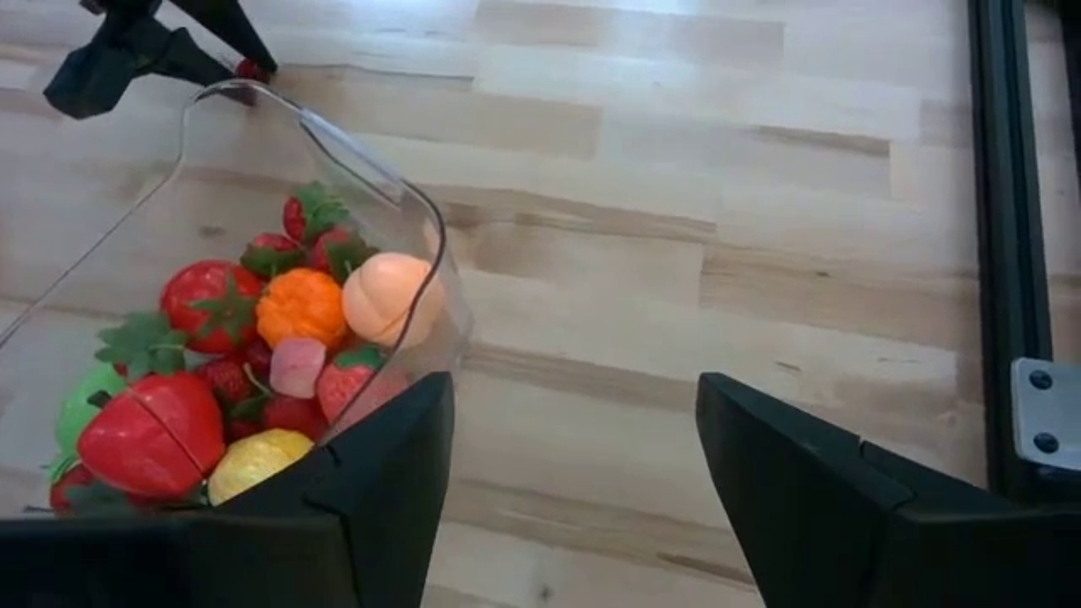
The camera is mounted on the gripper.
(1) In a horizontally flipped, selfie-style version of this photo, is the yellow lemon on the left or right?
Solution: right
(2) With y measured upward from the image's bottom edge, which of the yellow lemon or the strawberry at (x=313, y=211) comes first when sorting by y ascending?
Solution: the yellow lemon
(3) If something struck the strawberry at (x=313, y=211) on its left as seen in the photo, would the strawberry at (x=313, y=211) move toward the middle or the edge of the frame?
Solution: the middle
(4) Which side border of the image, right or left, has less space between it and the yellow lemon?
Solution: left
